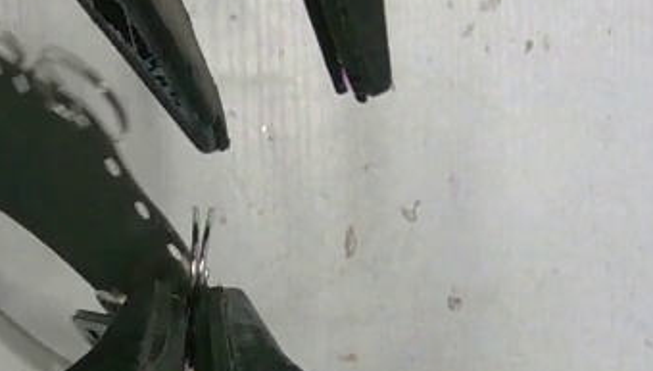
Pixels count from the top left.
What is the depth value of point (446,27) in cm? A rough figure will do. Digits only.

30

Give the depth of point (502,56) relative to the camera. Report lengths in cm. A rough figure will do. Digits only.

30

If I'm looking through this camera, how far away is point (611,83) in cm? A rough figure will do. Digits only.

31

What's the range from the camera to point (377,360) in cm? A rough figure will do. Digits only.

31

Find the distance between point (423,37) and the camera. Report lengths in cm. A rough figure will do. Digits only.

30

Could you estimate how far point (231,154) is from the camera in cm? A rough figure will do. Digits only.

29

